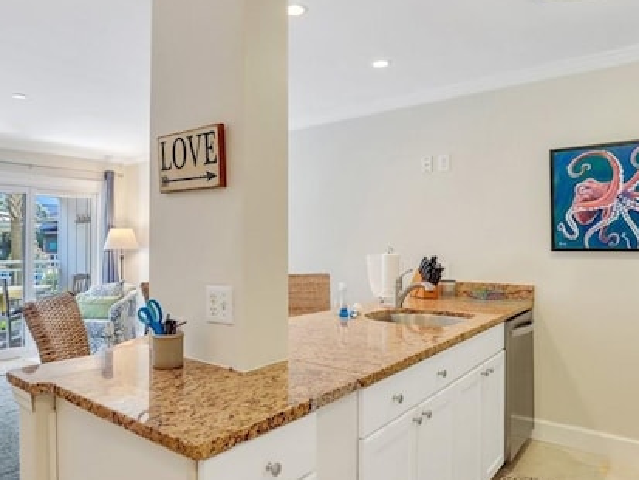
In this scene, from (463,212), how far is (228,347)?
8.65 ft

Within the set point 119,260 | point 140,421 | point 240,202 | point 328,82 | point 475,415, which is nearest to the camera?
point 140,421

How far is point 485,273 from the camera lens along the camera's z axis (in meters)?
3.63

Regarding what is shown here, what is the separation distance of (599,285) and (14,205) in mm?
5805

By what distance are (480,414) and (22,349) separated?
5279mm

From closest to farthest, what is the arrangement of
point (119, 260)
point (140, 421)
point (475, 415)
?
point (140, 421)
point (475, 415)
point (119, 260)

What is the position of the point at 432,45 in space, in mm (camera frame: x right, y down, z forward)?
(648, -1141, 2964)

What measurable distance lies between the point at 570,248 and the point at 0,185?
18.5 feet

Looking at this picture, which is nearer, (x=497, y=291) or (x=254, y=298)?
(x=254, y=298)

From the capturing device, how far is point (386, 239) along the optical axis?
4.06 metres

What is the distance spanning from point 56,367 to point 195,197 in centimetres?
70

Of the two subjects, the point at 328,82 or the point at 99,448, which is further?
the point at 328,82

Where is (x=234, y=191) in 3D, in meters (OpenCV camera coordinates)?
(-0.26, -0.15, 1.44)

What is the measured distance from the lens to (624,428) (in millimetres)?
3204

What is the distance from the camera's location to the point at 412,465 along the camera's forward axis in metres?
1.77

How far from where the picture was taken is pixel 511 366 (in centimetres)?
290

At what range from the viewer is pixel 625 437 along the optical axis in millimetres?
3197

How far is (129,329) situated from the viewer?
5.16 meters

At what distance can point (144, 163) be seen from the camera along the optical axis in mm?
6285

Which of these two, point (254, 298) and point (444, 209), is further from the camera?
point (444, 209)

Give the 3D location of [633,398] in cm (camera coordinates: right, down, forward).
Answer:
(185, 95, 318)

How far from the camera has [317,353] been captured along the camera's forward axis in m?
1.74

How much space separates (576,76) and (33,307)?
359 centimetres
